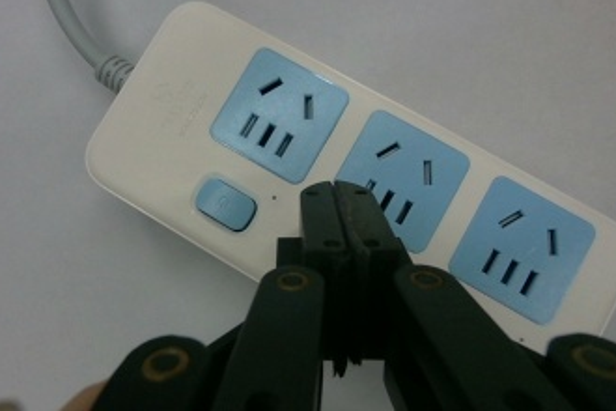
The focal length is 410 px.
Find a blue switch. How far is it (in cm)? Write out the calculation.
Pixel: (224, 202)
Edge pixels: (200, 189), (251, 220)
Size in pixels = sqrt((251 - 200)^2 + (220 - 189)^2) = 60 px
Actual size: about 1.9 cm
Depth = focal length * actual size / size in pixels = 410 * 1.9 / 60 = 13.0 cm
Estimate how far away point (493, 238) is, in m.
0.128
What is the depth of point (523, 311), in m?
0.125
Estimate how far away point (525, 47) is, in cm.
16.0
